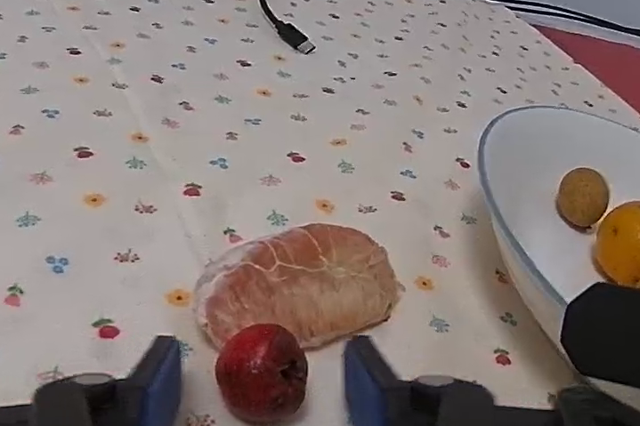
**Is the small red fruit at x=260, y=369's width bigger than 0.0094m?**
yes

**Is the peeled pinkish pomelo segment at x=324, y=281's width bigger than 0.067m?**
no

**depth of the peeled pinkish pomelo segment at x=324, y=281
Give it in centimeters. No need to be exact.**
20cm

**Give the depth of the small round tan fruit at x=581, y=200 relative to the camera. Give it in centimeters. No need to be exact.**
27cm

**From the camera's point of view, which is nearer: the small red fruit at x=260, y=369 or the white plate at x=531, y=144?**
the small red fruit

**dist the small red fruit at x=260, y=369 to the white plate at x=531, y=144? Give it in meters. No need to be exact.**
0.18m

